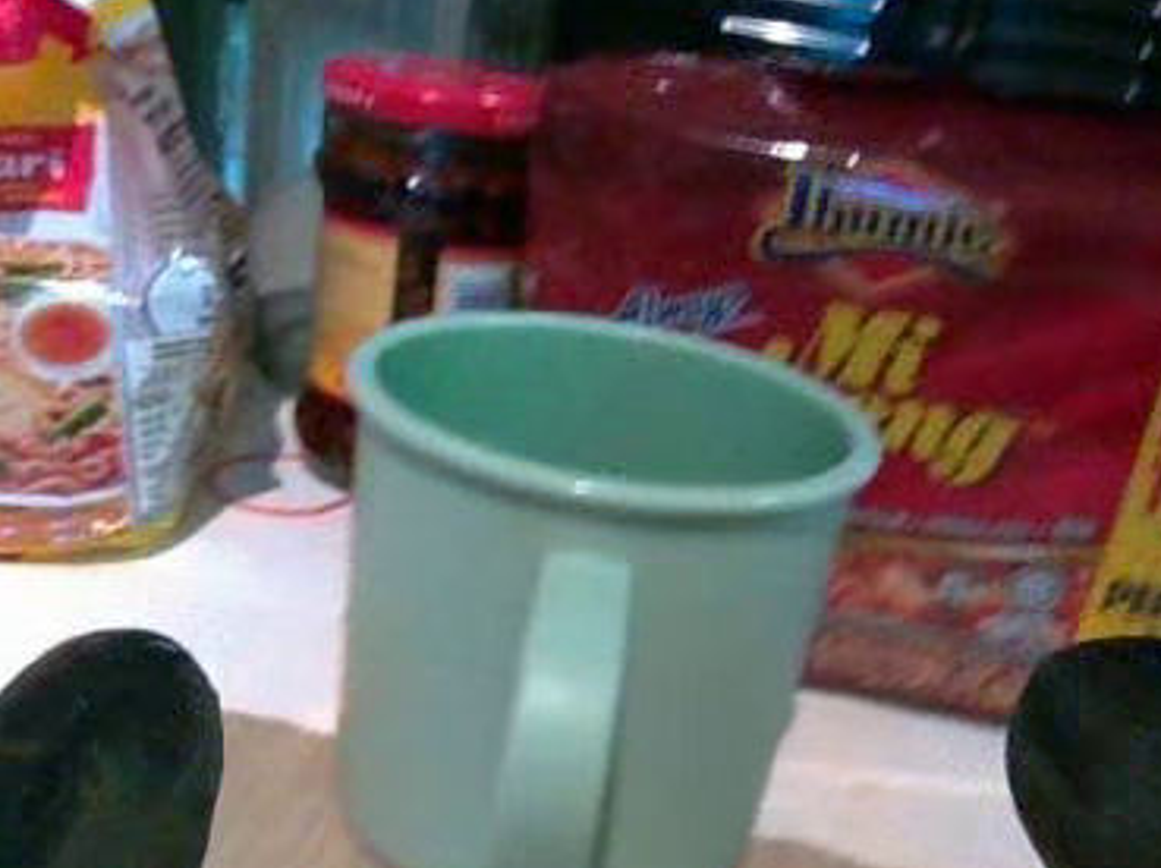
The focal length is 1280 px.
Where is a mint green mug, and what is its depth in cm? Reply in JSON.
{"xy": [605, 504], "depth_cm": 16.7}
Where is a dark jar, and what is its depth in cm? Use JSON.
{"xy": [423, 133], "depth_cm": 30.4}
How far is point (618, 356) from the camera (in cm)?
23.6
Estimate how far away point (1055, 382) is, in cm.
24.6
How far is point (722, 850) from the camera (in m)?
0.211
